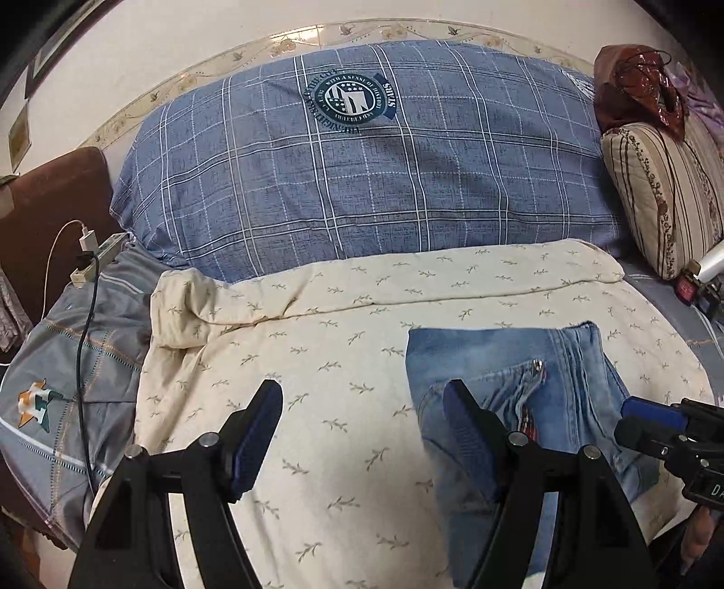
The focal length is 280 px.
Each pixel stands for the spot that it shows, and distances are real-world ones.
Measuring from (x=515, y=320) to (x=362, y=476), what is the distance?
0.252 m

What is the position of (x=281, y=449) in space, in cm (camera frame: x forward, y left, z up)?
(23.0, 7.4, -12.8)

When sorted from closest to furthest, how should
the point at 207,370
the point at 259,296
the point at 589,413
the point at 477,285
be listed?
the point at 589,413
the point at 207,370
the point at 477,285
the point at 259,296

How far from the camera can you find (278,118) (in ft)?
1.254

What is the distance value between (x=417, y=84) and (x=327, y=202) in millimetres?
280

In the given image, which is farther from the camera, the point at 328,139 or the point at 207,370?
the point at 328,139

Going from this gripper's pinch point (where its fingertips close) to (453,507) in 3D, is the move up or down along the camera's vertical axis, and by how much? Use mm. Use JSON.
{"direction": "down", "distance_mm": 97}

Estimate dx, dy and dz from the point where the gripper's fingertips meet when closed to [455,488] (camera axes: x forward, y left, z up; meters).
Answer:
(0.021, -0.064, -0.084)

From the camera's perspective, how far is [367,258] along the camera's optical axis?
45.6 centimetres

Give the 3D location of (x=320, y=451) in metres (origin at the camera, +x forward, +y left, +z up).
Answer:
(0.226, 0.036, -0.124)

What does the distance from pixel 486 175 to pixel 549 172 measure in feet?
0.497

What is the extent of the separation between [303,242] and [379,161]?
186 mm

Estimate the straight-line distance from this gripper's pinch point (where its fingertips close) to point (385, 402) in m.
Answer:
0.138

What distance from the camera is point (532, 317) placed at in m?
0.305

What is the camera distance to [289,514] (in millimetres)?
180

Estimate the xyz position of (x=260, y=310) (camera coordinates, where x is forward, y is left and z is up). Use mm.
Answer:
(393, 148, 2)

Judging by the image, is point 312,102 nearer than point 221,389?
No

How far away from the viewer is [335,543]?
0.524 ft

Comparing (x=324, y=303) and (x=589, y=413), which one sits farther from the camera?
(x=324, y=303)

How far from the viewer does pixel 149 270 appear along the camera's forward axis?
1.339ft

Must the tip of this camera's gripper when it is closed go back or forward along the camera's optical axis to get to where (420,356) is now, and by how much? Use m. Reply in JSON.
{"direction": "forward", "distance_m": 0.107}

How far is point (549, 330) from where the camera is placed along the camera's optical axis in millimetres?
207

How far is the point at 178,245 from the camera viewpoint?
1.403 feet

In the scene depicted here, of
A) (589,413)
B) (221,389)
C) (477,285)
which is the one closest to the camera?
(589,413)

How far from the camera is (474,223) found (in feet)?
1.436

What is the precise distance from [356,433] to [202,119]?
58.2cm

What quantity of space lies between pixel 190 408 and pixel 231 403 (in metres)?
0.066
